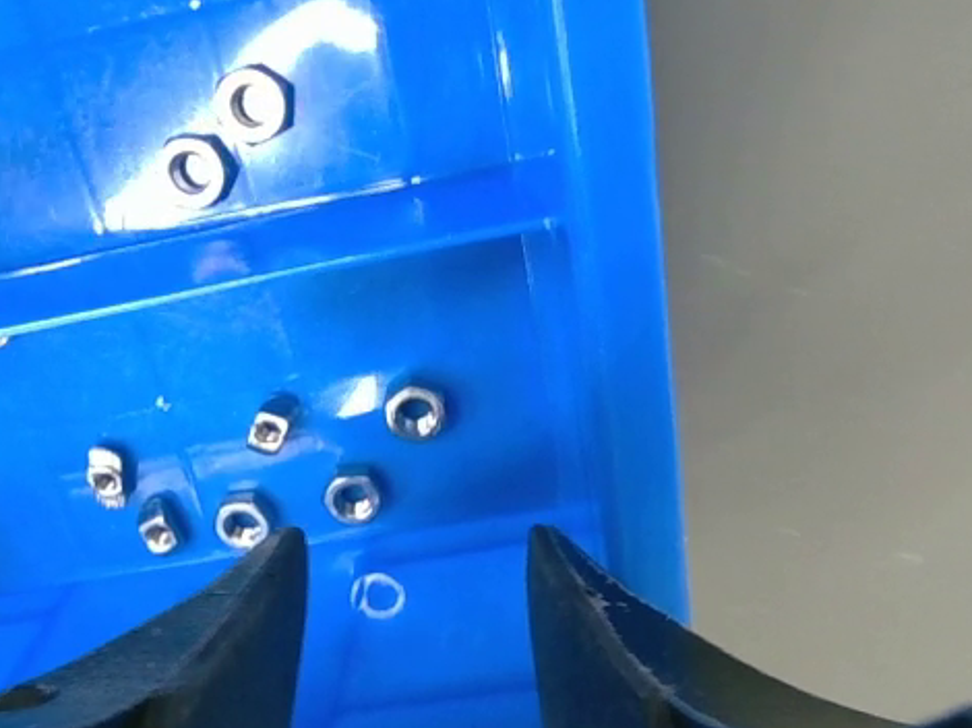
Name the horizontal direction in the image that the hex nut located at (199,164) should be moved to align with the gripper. right
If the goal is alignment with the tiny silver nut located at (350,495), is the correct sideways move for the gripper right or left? left
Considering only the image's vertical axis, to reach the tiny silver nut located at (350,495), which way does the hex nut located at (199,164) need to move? down
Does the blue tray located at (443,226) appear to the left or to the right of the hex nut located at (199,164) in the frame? right
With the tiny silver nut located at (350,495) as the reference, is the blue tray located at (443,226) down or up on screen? up
